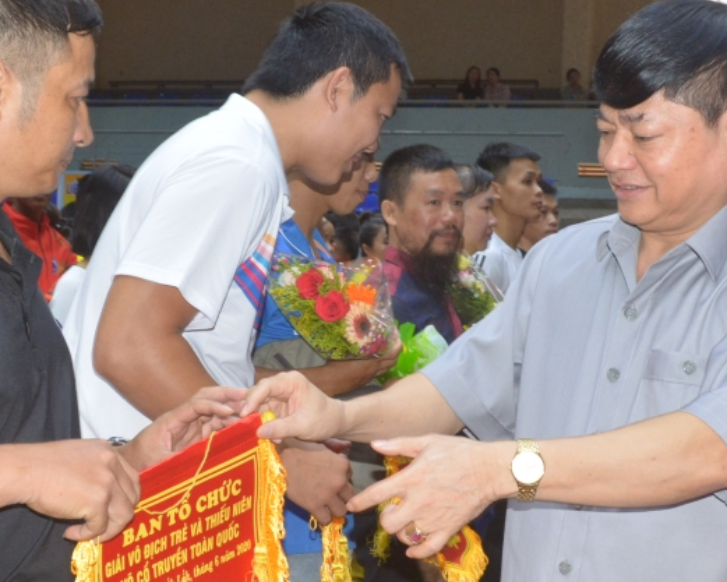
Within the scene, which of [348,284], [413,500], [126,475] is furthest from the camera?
[348,284]

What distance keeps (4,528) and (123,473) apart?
0.47ft

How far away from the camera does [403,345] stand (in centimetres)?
267

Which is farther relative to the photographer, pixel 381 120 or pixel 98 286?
pixel 381 120

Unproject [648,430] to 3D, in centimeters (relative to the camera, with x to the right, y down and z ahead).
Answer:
(34, 17, 155)

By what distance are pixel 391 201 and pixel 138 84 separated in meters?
13.8

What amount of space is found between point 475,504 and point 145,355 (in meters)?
0.57

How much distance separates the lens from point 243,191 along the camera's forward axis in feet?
6.60

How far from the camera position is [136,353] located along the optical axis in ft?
6.12

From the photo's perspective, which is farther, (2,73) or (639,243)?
(639,243)

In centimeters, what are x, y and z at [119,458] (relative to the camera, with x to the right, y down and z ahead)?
(-25, 17, 129)

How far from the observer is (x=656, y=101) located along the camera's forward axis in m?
1.68

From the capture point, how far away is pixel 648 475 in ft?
5.04

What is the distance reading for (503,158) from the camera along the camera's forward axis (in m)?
4.99

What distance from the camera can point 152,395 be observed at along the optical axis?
185 cm

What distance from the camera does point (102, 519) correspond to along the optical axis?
4.16ft

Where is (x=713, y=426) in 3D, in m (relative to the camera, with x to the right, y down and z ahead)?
(0.42, 0.16, 1.54)

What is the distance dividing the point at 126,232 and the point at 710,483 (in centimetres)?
100

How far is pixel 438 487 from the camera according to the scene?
61.0 inches

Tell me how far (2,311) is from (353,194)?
5.73 ft

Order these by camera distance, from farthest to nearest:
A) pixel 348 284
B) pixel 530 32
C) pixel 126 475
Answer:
pixel 530 32 > pixel 348 284 > pixel 126 475

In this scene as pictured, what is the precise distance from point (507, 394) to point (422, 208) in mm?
1827
